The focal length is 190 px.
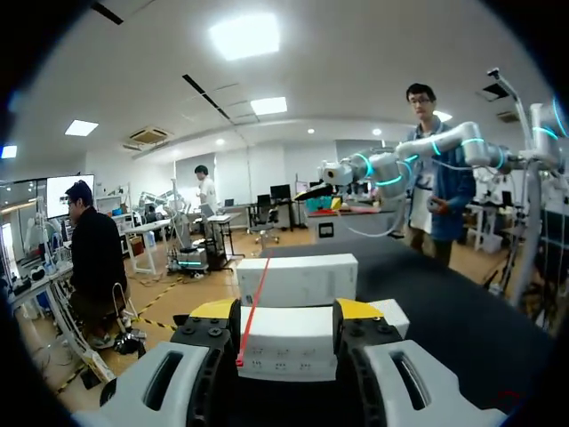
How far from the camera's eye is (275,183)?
212.55 inches

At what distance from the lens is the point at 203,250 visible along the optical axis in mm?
2489

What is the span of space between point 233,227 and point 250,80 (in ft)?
13.742

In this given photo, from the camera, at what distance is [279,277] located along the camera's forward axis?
1.340ft

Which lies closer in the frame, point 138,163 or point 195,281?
point 195,281

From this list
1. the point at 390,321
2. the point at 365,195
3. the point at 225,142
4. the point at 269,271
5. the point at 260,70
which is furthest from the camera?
the point at 365,195

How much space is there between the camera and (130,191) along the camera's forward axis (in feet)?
11.025

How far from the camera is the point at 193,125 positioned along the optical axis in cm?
317.9

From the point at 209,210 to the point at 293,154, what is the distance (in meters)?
3.460

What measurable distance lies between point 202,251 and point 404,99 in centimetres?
433.3

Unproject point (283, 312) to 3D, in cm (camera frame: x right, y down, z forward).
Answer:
(-0.8, 12.7, 23.7)

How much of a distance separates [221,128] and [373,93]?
3.173 metres

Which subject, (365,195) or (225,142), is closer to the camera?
(225,142)

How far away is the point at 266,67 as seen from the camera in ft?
5.777

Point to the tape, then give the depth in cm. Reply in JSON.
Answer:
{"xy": [253, 308], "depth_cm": 24.8}

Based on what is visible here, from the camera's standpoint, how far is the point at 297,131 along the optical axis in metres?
4.361

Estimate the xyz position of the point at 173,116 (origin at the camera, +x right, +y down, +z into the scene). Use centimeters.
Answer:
(-202.6, -183.1, 249.2)

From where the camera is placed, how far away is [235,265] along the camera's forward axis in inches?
109.77
